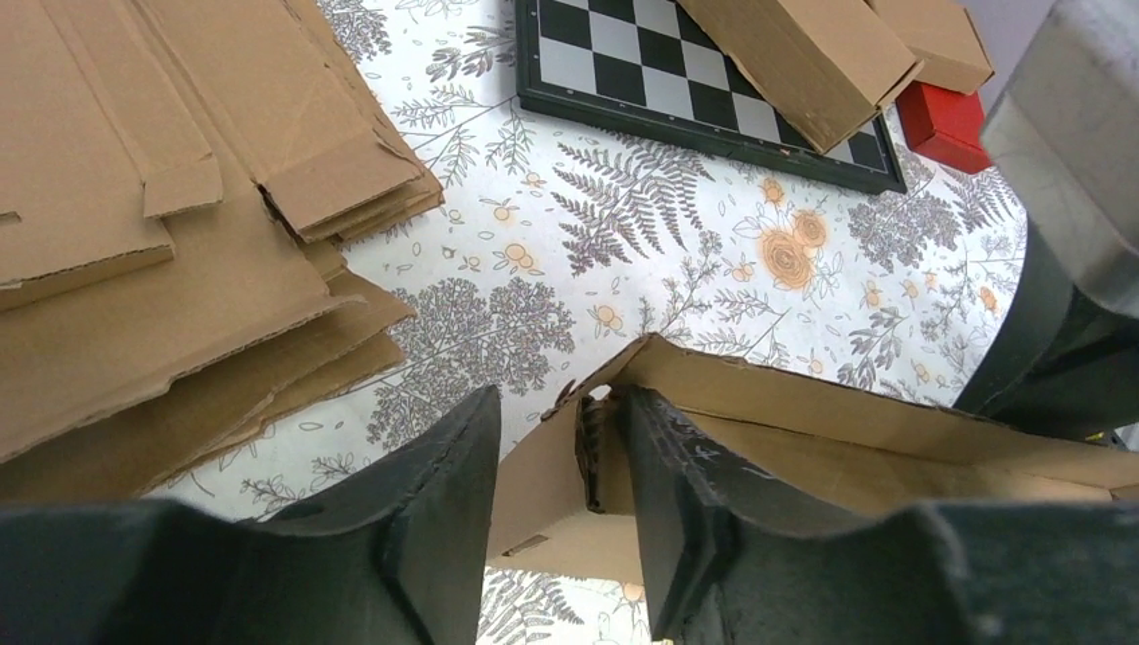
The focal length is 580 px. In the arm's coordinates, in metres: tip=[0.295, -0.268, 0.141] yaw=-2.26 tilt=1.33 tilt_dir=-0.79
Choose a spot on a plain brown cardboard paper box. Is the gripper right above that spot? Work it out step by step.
Plain brown cardboard paper box: at (872, 450)
Going straight down, the gripper lands at: (541, 418)
Error right in the image ≈ 0.100 m
Error up in the image ≈ -0.006 m
Image right, in the arm's axes = (cos(yaw), sin(yaw)) = (cos(-2.26), sin(-2.26)) = (-0.636, -0.772)
Image up, in the arm's axes = (-sin(yaw), cos(yaw)) = (0.772, -0.636)
Move = error right × image right + error up × image up = 0.100 × (-0.636, -0.772) + (-0.006) × (0.772, -0.636) = (-0.068, -0.073) m
Goal = tip + move = (0.295, -0.268) + (-0.068, -0.073) = (0.227, -0.341) m
Distance to move = √((-0.068)² + (-0.073)²) = 0.100 m
Lined up (within 0.02 m)? 0.100 ≥ 0.02, so no
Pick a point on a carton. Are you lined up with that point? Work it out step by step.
Carton: at (108, 164)
Going straight down, the gripper lands at: (541, 418)
Error right in the image ≈ -0.156 m
Error up in the image ≈ 0.109 m
Image right, in the arm's axes = (cos(yaw), sin(yaw)) = (cos(-2.26), sin(-2.26)) = (-0.636, -0.772)
Image up, in the arm's axes = (-sin(yaw), cos(yaw)) = (0.772, -0.636)
Move = error right × image right + error up × image up = -0.156 × (-0.636, -0.772) + 0.109 × (0.772, -0.636) = (0.183, 0.051) m
Goal = tip + move = (0.295, -0.268) + (0.183, 0.051) = (0.478, -0.217) m
Distance to move = √(0.183² + 0.051²) = 0.190 m
Lined up (within 0.02 m)? 0.190 ≥ 0.02, so no
